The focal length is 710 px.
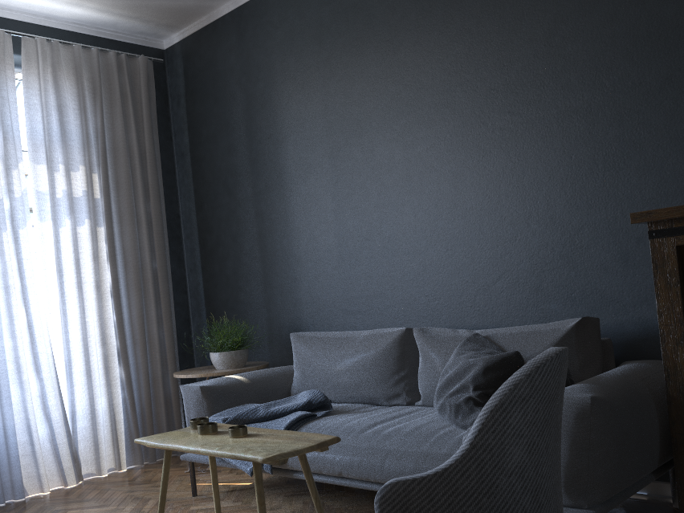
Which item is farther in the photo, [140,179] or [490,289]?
[140,179]

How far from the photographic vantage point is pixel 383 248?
156 inches

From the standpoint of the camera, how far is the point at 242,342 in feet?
13.8

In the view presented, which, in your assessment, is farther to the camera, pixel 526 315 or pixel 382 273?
pixel 382 273

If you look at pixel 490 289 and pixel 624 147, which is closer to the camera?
pixel 624 147

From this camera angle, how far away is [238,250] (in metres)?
4.84

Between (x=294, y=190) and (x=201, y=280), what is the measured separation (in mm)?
1172

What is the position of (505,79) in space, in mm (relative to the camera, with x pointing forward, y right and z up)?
(3417, 769, 831)

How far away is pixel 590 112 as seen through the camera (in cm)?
314

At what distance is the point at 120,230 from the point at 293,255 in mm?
1220

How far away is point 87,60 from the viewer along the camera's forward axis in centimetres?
470

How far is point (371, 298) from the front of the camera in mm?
4029

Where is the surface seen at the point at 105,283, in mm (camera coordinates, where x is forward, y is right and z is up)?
(4548, -1527, -176)

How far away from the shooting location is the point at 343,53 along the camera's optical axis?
13.5 feet

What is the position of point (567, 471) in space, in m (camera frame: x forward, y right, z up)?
(2.28, 0.72, -0.69)

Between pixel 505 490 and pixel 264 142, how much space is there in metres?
3.43

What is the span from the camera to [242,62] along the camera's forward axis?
4735 mm

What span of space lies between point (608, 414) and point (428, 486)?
40.3 inches

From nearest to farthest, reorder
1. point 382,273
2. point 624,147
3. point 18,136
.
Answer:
1. point 624,147
2. point 382,273
3. point 18,136

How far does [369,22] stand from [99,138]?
193 centimetres

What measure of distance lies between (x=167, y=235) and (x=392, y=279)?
6.19 feet

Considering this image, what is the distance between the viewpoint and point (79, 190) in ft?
14.8

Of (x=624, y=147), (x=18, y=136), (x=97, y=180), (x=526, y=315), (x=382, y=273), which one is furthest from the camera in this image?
(x=97, y=180)
